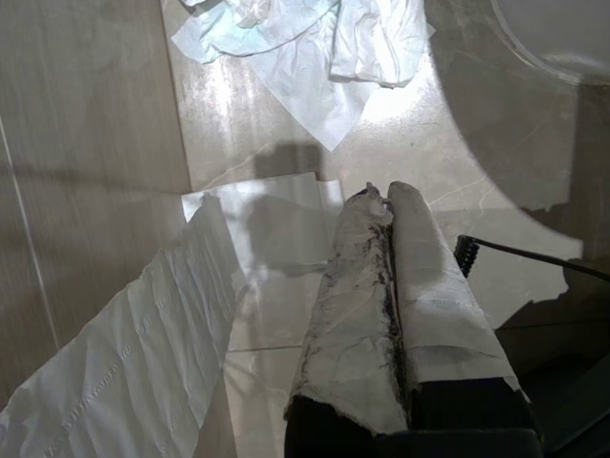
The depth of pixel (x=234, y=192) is 57.1 centimeters.
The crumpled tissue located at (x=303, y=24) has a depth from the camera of 50.6 centimeters.
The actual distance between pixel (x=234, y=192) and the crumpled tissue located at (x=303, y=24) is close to 20.6 centimeters.
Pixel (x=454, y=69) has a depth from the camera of 51.5 centimeters.
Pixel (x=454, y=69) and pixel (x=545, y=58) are 9.5 centimeters apart.
